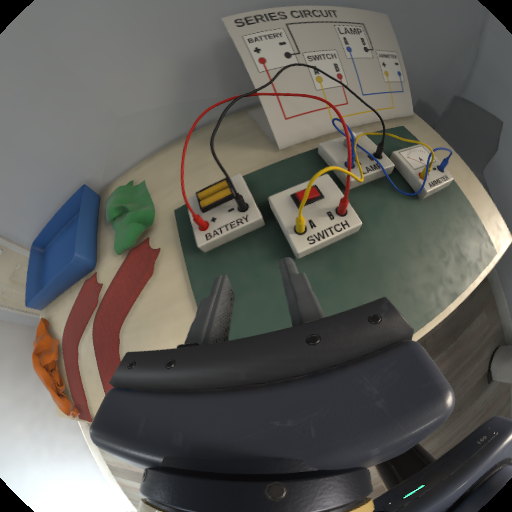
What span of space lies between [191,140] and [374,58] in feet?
1.628

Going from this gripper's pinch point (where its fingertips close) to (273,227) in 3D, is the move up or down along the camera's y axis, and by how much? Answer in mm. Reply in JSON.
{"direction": "up", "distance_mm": 60}

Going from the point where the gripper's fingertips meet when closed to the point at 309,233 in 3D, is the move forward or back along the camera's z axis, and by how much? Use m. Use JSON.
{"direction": "forward", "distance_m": 0.109}

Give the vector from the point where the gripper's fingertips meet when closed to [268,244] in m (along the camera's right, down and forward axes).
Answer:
(0.019, -0.034, 0.144)

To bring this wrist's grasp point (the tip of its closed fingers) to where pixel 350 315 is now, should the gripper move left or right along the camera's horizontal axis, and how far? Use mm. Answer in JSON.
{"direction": "right", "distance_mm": 31}

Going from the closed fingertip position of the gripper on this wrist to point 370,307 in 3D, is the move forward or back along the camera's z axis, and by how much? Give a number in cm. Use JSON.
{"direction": "back", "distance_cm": 9.6}

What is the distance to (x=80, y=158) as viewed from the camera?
1.150ft

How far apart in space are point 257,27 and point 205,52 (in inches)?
5.34

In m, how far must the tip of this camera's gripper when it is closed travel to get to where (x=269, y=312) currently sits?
0.128

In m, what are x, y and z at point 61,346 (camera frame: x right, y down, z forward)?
(-0.531, 0.247, 0.335)

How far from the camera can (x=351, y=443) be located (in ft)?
0.082

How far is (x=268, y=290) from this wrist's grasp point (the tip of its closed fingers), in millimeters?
127

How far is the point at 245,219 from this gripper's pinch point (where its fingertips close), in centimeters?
15.2

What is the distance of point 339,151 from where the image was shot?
30.0 centimetres

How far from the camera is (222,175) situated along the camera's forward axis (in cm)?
37.3

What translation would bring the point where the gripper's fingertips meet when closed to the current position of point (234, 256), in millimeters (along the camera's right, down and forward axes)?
(-32, -16, 148)

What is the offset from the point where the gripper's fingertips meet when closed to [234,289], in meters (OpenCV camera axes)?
(-0.030, 0.031, 0.132)

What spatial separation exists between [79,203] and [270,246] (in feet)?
1.946

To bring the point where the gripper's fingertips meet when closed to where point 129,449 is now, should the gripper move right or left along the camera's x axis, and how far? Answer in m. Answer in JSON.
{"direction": "left", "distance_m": 0.035}

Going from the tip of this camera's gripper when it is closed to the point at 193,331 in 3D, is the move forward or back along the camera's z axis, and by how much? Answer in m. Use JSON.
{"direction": "back", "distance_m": 0.058}
